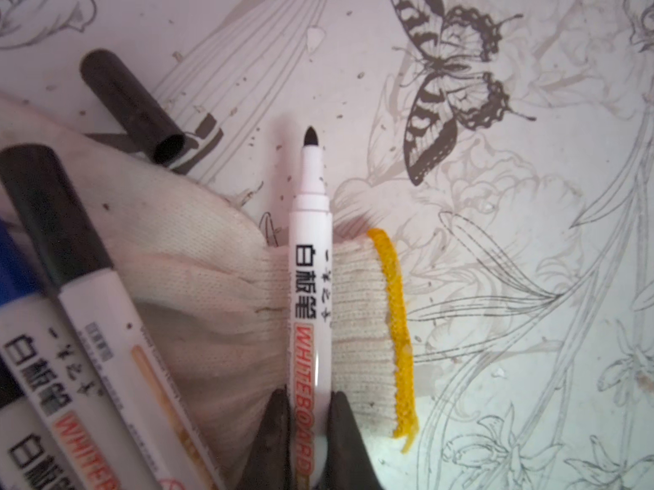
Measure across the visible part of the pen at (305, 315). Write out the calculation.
Real span ≈ 1.2 cm
Endpoints: (290, 315), (332, 316)
Apparent span = sqrt((332 - 290)^2 + (316 - 315)^2) = 42 px
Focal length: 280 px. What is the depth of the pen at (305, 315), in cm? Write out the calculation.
Distance = focal length * real span / apparent span = 280 * 1.2 / 42 = 8.0 cm
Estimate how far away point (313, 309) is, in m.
0.081
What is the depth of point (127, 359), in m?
0.073
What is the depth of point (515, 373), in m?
0.117
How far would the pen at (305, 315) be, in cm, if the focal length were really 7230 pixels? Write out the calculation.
Distance = focal length * real span / apparent span = 7230 * 1.2 / 42 = 206.6 cm
